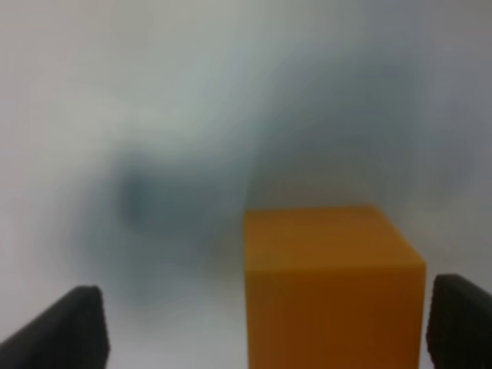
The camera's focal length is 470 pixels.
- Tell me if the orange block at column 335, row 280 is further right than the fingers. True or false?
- True
